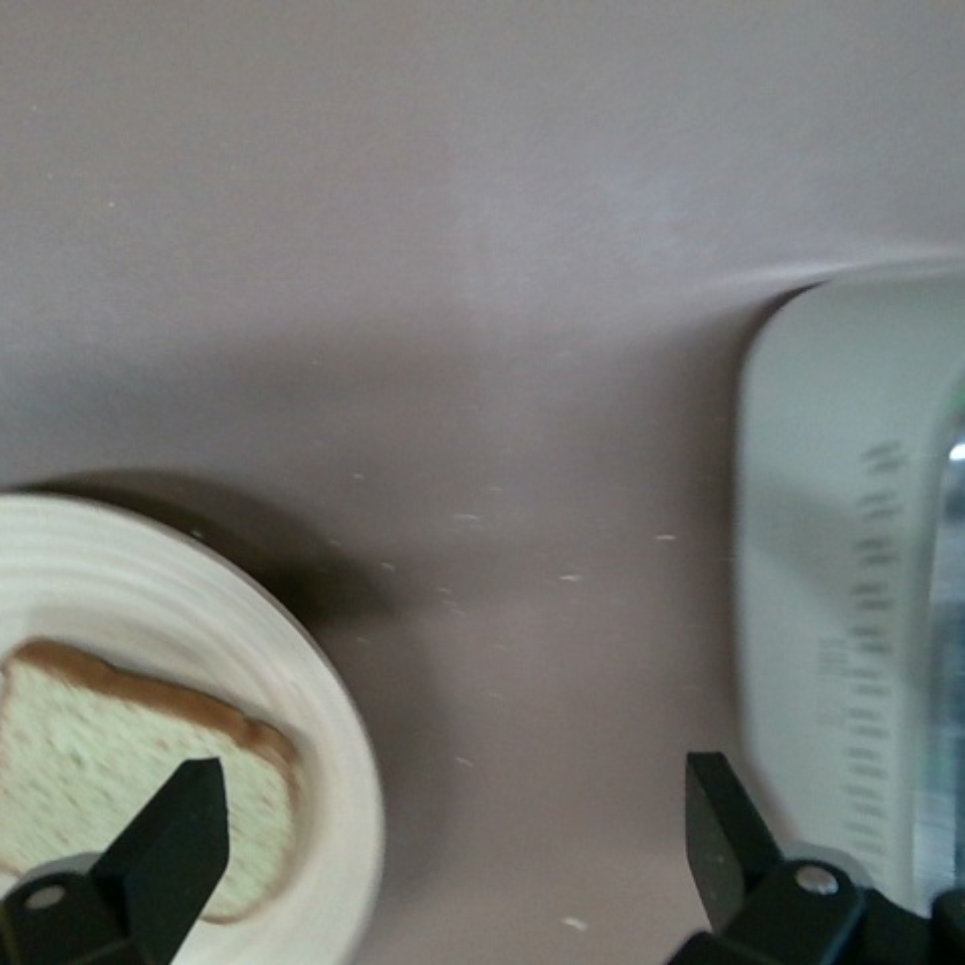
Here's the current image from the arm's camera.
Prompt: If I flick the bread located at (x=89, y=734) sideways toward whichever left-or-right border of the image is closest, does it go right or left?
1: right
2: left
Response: 2

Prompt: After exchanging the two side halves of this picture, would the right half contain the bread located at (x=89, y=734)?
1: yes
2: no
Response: 1

